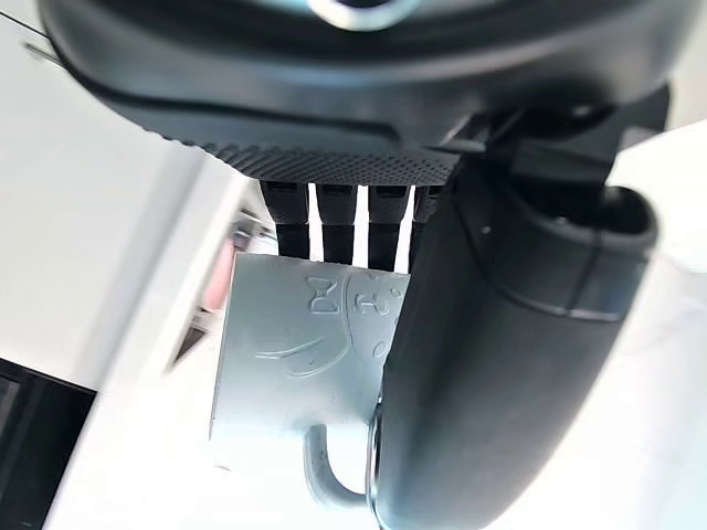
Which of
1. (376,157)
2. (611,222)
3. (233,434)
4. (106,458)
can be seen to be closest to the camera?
(611,222)

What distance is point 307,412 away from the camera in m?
0.105

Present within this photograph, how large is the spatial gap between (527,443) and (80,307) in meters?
0.565

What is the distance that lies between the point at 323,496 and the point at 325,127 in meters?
0.095

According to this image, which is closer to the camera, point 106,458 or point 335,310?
point 335,310

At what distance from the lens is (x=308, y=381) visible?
0.107 metres

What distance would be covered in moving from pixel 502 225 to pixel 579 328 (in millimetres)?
18

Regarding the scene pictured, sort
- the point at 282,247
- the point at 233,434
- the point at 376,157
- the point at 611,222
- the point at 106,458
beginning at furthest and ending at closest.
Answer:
the point at 106,458, the point at 282,247, the point at 233,434, the point at 376,157, the point at 611,222

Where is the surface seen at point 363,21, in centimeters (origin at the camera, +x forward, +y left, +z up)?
(3.9, 0.1, 3.1)

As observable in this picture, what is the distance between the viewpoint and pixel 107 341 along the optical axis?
0.444 metres

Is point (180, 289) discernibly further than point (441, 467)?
Yes

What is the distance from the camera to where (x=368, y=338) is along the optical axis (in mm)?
115

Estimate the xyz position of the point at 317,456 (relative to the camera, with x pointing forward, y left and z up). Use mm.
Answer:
(99, 16, -53)

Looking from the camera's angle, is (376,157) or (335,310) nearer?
(376,157)

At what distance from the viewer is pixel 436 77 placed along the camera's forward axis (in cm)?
4.2

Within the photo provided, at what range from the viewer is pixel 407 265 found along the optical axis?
145 mm

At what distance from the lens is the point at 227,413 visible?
10.1 cm

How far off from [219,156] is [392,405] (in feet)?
0.221

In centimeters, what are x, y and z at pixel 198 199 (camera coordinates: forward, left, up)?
(44.4, 23.2, 10.9)

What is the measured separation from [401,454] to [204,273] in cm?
44.6

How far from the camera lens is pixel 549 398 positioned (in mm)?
51

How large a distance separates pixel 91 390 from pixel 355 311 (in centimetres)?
51.3

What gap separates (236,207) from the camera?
1.499ft
